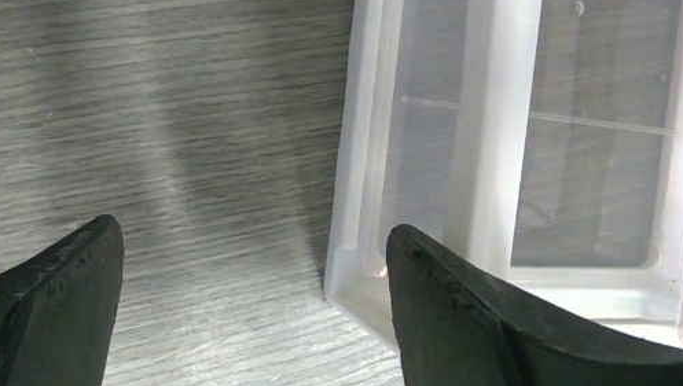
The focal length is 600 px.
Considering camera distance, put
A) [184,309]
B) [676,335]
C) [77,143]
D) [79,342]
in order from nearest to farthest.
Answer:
1. [79,342]
2. [77,143]
3. [184,309]
4. [676,335]

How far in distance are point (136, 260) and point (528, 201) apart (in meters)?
0.15

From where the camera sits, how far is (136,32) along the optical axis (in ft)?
0.57

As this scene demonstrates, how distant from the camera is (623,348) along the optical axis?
77mm

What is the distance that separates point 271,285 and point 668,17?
0.19 metres

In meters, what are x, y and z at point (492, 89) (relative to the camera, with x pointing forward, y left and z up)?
(0.130, -0.032, 0.022)

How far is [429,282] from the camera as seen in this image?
0.376 feet

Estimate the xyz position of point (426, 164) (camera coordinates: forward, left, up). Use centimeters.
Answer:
(21.4, -2.9, 1.0)

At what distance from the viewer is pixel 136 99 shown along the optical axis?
0.18 meters

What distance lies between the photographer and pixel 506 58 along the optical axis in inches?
5.12

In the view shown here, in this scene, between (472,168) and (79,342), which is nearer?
(79,342)

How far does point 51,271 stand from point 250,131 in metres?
0.10

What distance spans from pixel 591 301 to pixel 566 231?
0.094ft

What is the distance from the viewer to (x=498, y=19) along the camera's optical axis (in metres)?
0.13

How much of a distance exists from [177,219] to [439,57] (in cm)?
10.4

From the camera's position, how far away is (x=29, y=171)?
6.52 inches

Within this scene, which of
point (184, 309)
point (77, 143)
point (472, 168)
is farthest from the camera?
point (184, 309)

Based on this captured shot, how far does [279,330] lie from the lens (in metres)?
0.20

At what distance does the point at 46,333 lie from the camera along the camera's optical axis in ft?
0.30

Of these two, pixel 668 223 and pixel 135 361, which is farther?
pixel 668 223

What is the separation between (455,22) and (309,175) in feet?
0.24

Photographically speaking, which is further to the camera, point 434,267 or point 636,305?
point 636,305

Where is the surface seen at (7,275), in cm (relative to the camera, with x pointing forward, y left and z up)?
(9.7, 5.8, -1.4)
